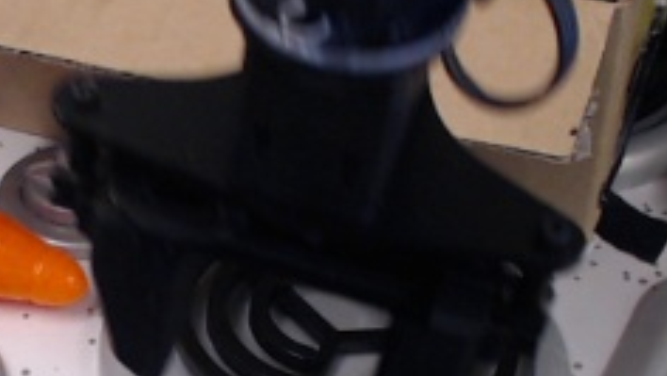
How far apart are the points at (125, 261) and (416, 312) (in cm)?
5.7
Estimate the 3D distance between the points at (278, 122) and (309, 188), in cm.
1.5
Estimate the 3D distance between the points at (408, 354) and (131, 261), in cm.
5.7
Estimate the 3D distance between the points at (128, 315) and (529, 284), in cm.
8.1
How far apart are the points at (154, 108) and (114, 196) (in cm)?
1.9
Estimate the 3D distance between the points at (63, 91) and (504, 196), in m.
0.085
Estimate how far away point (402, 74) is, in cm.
27.5
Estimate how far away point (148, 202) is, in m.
0.334
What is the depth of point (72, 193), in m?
0.341
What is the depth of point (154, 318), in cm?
36.1
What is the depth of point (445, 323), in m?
0.319
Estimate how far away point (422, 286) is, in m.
0.326
